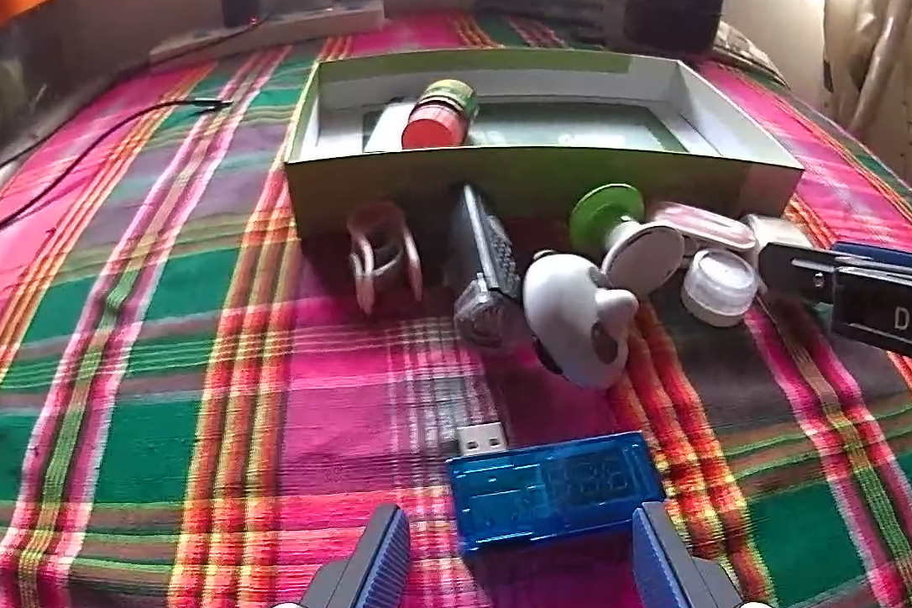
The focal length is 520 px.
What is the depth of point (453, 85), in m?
0.232
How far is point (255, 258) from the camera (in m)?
0.186
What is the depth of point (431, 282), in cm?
18.5
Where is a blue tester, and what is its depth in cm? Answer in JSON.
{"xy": [575, 487], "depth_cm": 12.3}
